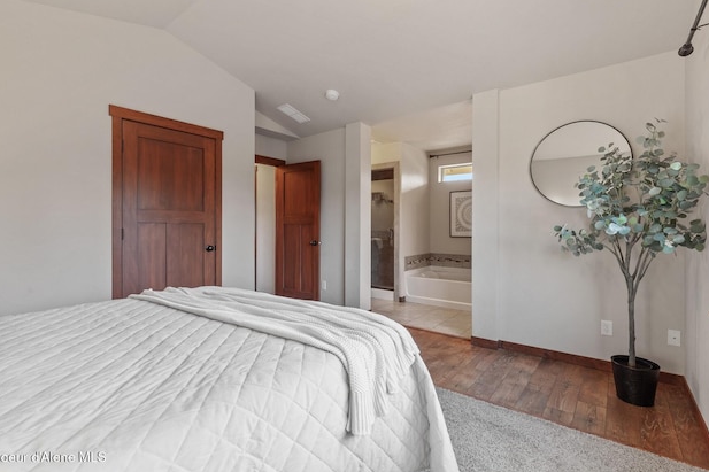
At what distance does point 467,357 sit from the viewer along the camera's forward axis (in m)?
2.98

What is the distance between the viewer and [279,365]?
3.32 feet

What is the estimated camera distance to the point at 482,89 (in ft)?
10.4

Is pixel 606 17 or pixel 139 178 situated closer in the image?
pixel 606 17

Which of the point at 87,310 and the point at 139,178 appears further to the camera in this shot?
the point at 139,178

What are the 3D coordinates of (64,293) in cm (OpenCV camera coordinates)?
(-216, 43, 265)

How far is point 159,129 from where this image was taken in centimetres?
315

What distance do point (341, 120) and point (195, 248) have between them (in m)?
2.17

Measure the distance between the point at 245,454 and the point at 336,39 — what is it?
9.77 feet

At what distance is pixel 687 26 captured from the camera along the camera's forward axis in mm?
2256

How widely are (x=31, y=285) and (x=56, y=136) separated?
3.56 ft

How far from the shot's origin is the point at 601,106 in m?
2.73

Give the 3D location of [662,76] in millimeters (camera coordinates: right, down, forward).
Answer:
(2195, -1139, 2503)

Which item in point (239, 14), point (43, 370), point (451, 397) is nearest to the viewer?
point (43, 370)

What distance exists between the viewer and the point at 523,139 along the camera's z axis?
3057mm

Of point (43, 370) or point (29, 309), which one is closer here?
point (43, 370)

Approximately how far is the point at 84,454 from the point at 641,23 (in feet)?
11.1

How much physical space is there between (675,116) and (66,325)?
3771 millimetres

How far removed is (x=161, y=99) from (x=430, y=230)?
4.40 meters

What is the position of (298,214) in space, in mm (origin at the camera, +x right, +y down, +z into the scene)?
(-766, -298, 4814)

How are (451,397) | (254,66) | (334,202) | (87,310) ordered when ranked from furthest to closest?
1. (334,202)
2. (254,66)
3. (451,397)
4. (87,310)

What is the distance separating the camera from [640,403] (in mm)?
2166

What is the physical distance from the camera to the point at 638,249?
2608 mm
